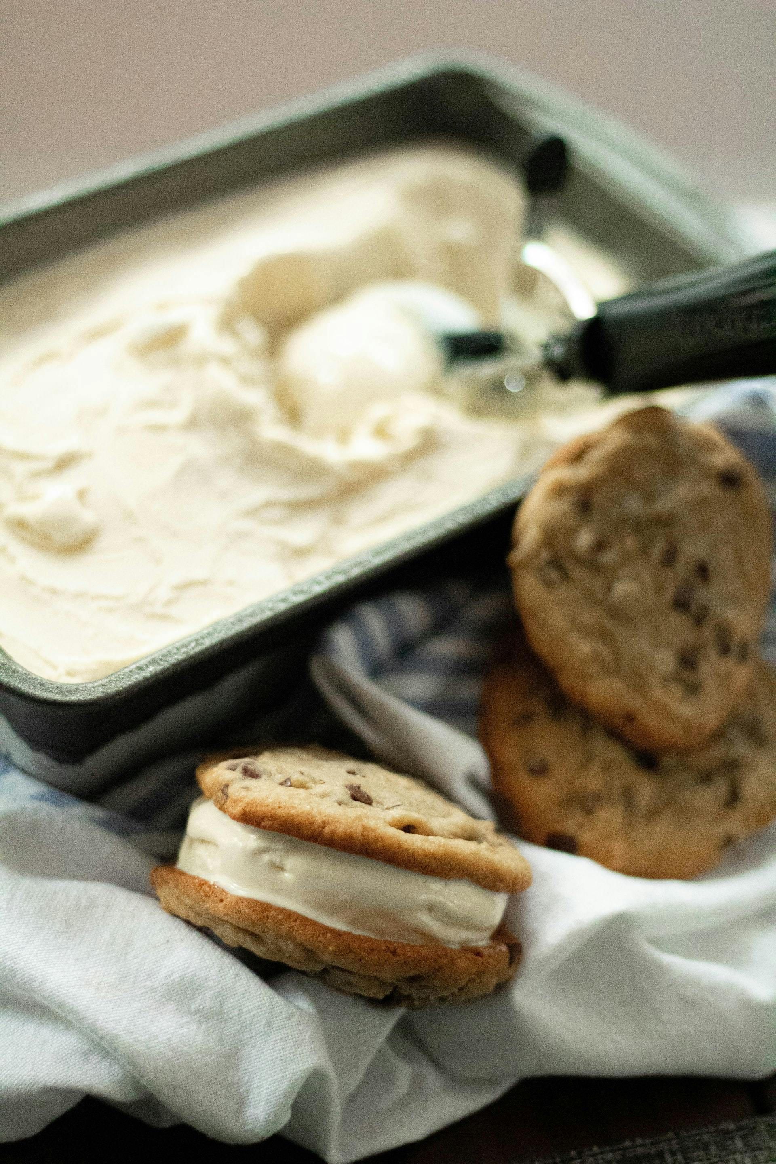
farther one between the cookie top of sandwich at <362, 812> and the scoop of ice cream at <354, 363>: The scoop of ice cream
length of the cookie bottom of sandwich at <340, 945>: 7.7 centimetres
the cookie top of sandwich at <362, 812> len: 7.5 centimetres
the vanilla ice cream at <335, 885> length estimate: 6.9 centimetres
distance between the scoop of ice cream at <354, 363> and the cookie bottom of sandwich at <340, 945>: 20.1 centimetres
